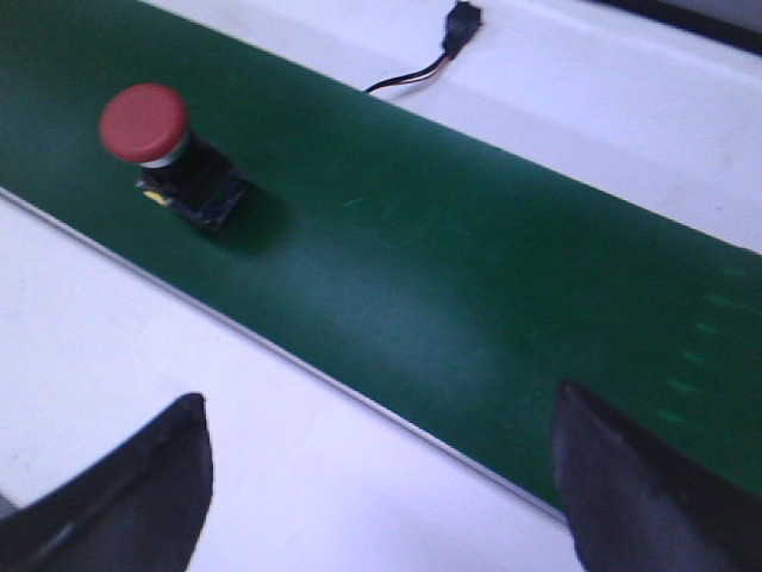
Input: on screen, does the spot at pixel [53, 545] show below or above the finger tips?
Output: Below.
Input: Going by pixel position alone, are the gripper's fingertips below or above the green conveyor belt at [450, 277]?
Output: Below.
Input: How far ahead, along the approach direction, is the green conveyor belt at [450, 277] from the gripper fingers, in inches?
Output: 6.7 in.
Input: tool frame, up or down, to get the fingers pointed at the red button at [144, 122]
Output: Up.
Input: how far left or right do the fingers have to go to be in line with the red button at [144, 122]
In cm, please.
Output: Left by 10.2 cm.
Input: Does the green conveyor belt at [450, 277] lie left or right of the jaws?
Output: Right.
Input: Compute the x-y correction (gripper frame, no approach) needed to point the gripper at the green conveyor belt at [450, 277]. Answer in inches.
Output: Right by 1.2 in; down by 1.2 in.
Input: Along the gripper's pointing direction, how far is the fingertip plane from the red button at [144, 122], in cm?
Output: 15.5 cm.
